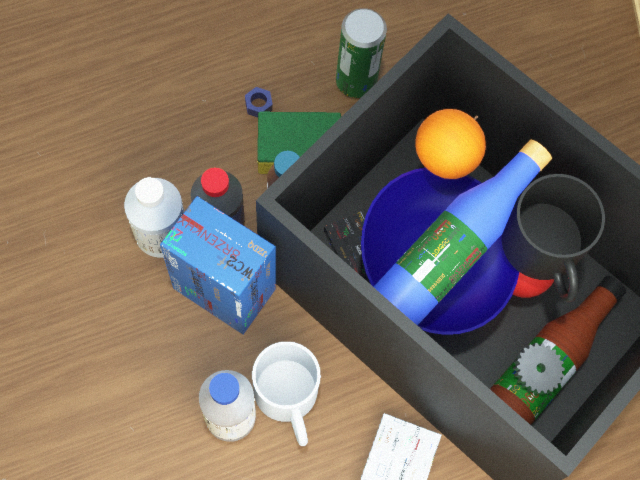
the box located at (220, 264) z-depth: 1.094 metres.
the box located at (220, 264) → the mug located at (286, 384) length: 0.194 metres.
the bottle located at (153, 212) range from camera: 1.160 metres.
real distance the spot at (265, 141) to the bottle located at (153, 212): 0.186 metres.
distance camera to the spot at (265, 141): 1.273 metres.
